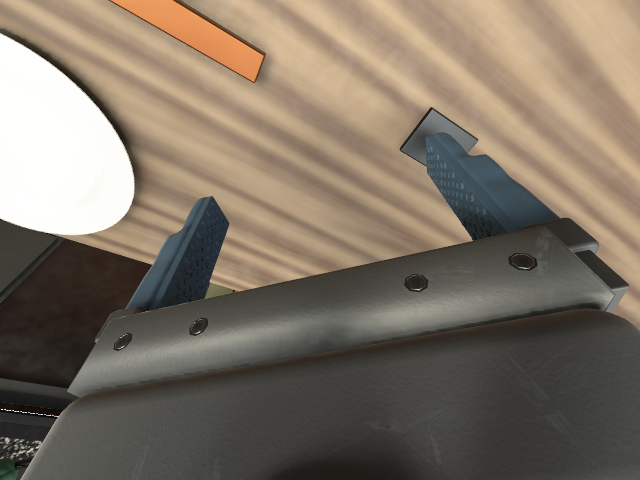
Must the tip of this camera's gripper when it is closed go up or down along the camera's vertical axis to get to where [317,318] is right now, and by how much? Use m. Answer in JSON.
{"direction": "down", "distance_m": 0.046}

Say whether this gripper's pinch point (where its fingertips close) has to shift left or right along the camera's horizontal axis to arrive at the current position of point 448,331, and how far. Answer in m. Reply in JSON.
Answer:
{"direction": "right", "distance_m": 0.025}

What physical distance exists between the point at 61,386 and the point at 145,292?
4.503 ft

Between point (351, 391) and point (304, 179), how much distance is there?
0.37 m

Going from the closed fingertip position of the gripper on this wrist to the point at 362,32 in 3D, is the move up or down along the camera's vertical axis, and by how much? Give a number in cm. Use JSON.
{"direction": "up", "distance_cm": 18.3}

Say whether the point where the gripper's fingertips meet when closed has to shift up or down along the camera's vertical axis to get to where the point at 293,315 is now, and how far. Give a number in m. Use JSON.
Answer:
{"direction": "down", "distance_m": 0.046}

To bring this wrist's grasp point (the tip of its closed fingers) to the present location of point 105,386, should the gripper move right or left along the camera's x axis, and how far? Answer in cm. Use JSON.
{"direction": "left", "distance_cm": 4.6}

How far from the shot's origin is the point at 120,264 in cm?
145.3

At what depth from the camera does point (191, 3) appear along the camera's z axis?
272 millimetres

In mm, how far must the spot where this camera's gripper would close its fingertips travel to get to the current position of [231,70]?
227

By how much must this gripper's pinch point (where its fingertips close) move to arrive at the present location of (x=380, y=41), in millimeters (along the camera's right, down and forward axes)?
(64, -177, 147)

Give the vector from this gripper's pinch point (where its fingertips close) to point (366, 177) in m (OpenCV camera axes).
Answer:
(0.066, -0.058, 0.248)

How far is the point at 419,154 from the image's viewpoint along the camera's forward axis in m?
0.37

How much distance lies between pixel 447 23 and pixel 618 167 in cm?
33.2

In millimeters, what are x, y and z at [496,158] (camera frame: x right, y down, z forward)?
(239, -110, 385)

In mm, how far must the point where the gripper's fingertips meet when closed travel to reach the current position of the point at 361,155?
248

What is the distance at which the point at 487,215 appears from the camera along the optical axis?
0.09 meters

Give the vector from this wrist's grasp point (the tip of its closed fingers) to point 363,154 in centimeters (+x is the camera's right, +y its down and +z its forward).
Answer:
(5.8, -8.3, 22.6)

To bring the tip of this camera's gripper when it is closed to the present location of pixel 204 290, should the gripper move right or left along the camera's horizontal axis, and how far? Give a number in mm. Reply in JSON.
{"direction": "left", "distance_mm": 49}

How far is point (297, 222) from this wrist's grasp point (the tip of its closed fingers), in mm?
297
